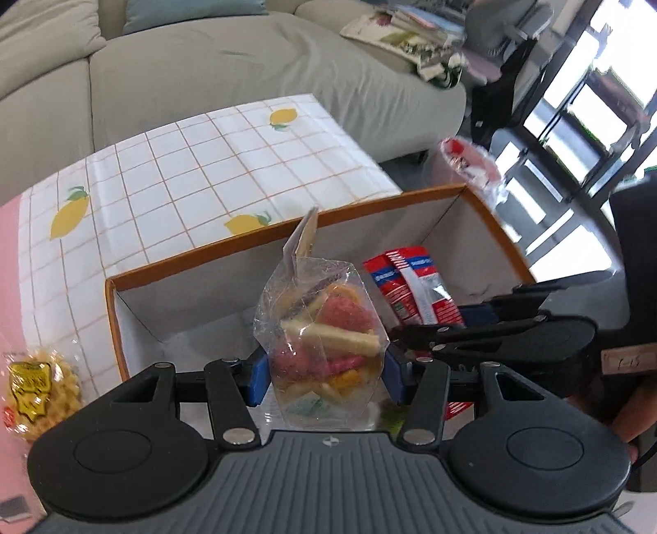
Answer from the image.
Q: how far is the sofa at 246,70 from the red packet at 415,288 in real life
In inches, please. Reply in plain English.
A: The straight-line distance between the red packet at 415,288 and the sofa at 246,70 is 20.8 inches.
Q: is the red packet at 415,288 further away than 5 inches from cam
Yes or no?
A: Yes.
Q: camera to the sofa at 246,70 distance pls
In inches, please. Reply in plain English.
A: The sofa at 246,70 has a depth from the camera of 18.8 inches.
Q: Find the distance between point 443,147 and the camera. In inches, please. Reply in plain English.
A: Relative to the camera, point 443,147 sits at a depth of 31.8 inches.
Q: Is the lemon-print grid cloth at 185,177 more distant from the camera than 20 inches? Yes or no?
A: No.
